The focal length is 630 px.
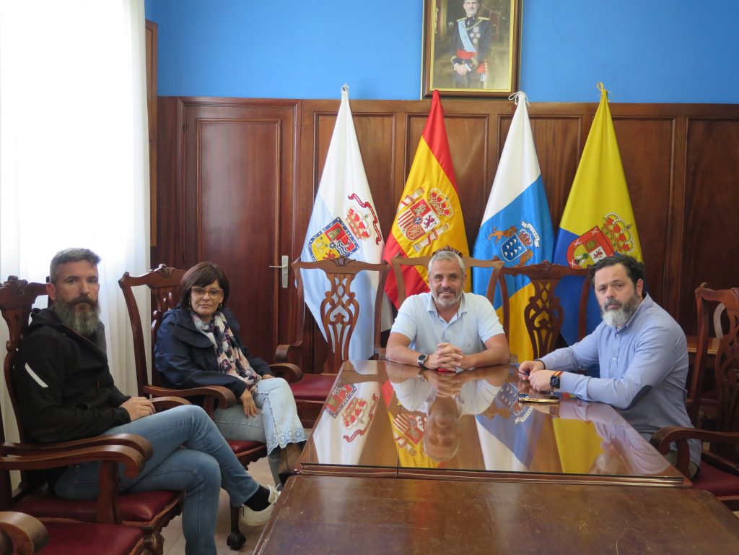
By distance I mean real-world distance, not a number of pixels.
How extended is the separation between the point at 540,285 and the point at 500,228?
1.53 ft

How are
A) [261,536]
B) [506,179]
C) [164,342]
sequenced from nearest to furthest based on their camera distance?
[261,536]
[164,342]
[506,179]

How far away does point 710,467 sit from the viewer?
7.06 ft

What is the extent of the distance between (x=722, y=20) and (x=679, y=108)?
24.0 inches

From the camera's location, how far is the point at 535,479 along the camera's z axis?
136 centimetres

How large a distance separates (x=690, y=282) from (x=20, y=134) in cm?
373

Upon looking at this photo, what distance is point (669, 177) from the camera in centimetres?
385

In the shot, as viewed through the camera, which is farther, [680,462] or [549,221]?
[549,221]

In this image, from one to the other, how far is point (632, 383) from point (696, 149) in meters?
2.36

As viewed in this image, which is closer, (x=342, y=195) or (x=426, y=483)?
(x=426, y=483)

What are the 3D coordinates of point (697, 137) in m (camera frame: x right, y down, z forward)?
(2.01, -0.85, 3.83)

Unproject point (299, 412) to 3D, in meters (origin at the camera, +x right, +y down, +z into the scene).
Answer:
(-0.34, 0.66, 3.07)

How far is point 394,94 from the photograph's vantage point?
13.0ft

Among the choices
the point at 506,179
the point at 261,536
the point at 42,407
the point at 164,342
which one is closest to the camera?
the point at 261,536

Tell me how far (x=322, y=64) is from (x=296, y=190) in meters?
0.81

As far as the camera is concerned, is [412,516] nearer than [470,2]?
Yes

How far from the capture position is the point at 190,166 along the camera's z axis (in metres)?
4.03

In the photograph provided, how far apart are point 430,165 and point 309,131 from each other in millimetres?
810

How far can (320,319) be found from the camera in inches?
150

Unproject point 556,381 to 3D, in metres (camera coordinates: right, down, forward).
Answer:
(0.66, 0.36, 2.21)

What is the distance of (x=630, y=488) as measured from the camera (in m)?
1.33

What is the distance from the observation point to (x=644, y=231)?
12.8 ft

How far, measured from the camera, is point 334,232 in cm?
383
